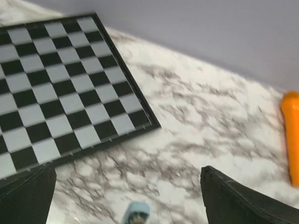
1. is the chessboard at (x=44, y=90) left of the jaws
Yep.
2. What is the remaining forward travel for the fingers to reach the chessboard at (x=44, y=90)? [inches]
11.3
